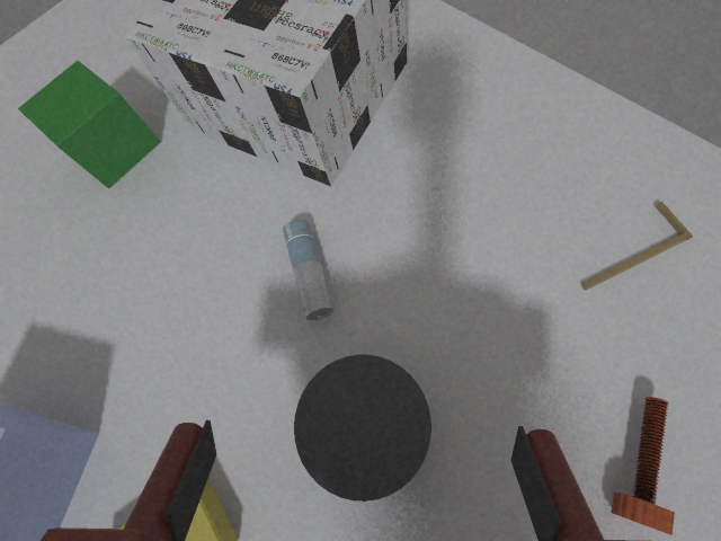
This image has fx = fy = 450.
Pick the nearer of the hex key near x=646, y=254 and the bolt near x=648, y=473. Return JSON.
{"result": "bolt"}
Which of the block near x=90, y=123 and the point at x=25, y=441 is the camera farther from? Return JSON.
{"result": "block near x=90, y=123"}
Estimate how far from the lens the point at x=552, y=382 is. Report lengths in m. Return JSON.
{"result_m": 0.195}
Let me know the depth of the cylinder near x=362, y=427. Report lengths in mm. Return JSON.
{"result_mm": 164}
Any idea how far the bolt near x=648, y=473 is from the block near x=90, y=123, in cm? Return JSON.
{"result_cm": 30.1}
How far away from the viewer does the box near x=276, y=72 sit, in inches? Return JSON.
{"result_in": 7.4}
